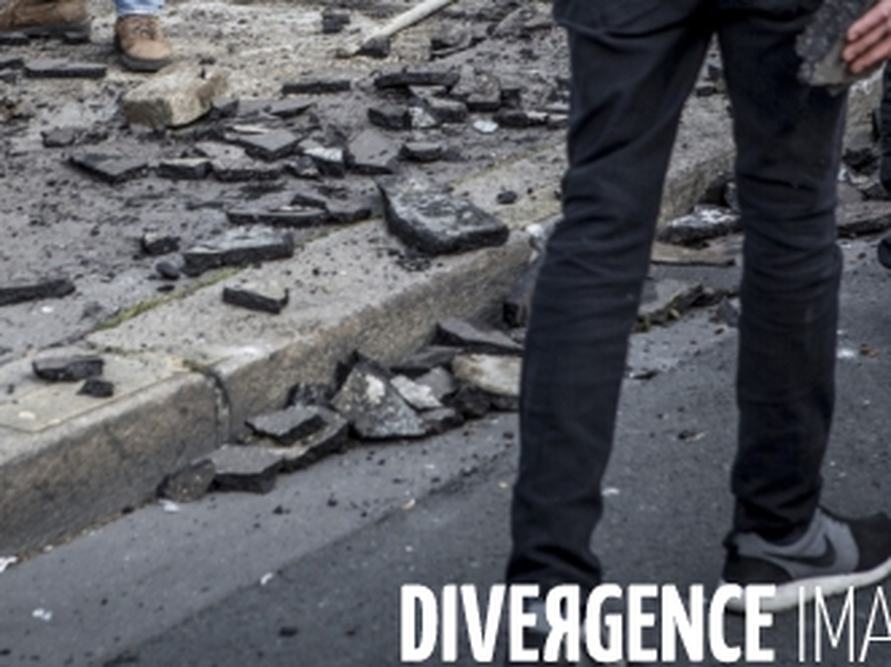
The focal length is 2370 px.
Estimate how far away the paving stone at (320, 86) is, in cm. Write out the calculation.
Opposite edges: (282, 85), (351, 85)
True span ≈ 20.6 cm
Apparent span = 351 - 282 = 69 px
Depth = focal length · true span / apparent span = 2370 · 20.6 / 69 = 707.6 cm
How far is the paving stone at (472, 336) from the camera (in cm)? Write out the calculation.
Opposite edges: (435, 327), (522, 350)
True span ≈ 19.9 cm
Apparent span = √((522 - 435)² + (350 - 327)²) = 90 px
Depth = focal length · true span / apparent span = 2370 · 19.9 / 90 = 524.0 cm
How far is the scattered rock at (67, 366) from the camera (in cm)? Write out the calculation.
Opposite edges: (31, 370), (104, 364)
True span ≈ 14.5 cm
Apparent span = √((104 - 31)² + (370 - 364)²) = 73 px
Depth = focal length · true span / apparent span = 2370 · 14.5 / 73 = 470.8 cm
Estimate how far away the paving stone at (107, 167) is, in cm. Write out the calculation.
Opposite edges: (67, 161), (149, 169)
True span ≈ 21.9 cm
Apparent span = √((149 - 67)² + (169 - 161)²) = 82 px
Depth = focal length · true span / apparent span = 2370 · 21.9 / 82 = 633.0 cm
